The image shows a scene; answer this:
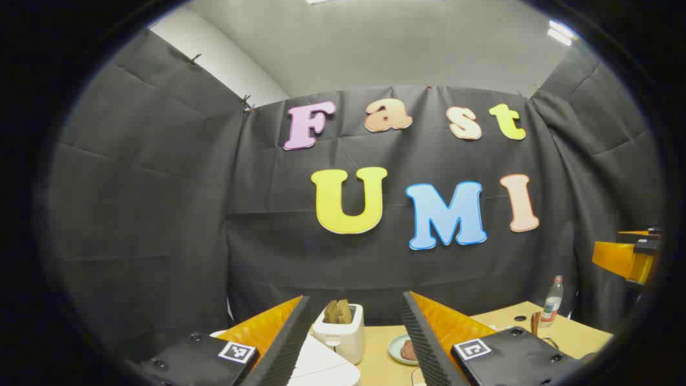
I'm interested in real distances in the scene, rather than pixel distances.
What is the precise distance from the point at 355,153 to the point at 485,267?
2.830 feet

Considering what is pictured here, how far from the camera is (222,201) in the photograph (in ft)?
3.538

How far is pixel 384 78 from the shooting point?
222.9 centimetres

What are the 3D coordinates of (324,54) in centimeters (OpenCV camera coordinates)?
(-24.3, -193.3, 199.4)

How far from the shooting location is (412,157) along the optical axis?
933 millimetres

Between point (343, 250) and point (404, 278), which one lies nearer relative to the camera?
point (404, 278)

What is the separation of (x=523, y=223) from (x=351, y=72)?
258.3 cm

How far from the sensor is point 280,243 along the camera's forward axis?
953 millimetres

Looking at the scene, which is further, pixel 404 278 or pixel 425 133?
pixel 425 133

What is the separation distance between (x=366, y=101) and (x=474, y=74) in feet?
5.808

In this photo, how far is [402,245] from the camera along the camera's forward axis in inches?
32.49

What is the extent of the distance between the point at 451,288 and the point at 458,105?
3.522 ft

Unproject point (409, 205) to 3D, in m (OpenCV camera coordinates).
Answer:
(0.289, 0.061, 0.870)

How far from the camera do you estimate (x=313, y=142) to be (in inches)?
43.76

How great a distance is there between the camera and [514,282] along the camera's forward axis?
56.5cm

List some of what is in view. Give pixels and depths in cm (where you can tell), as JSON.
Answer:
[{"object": "white toaster", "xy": [342, 334], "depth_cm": 43.3}, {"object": "wooden table", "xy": [384, 385]}, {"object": "plastic bottle", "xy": [552, 302]}, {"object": "white rice cooker", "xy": [317, 385]}, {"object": "green plate", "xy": [402, 348], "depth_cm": 47.0}]

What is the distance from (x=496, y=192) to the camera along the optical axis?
0.732 metres
